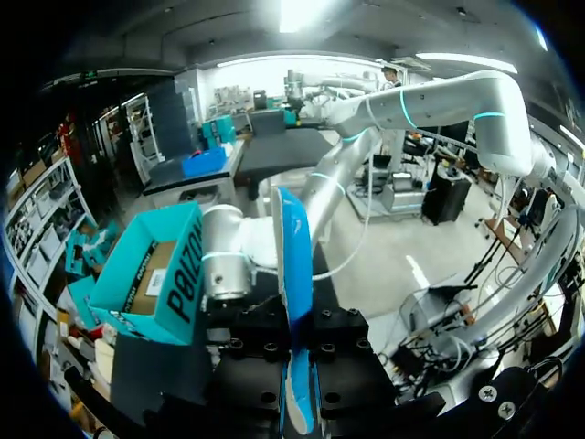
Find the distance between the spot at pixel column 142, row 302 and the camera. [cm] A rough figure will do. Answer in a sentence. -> The depth of the spot at pixel column 142, row 302 is 41 cm.
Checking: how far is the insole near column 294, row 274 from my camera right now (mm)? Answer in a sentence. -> From the lens, the insole near column 294, row 274 is about 88 mm away.
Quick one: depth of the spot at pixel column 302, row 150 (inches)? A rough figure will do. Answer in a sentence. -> The spot at pixel column 302, row 150 appears at a camera distance of 55 in.
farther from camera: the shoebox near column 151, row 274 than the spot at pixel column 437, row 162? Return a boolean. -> false
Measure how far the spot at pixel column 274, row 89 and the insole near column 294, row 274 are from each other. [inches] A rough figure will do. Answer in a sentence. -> A string stretched from the spot at pixel column 274, row 89 to the insole near column 294, row 274 would measure 194 in.
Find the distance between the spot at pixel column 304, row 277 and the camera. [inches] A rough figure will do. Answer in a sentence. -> Looking through the camera, the spot at pixel column 304, row 277 is about 4 in away.
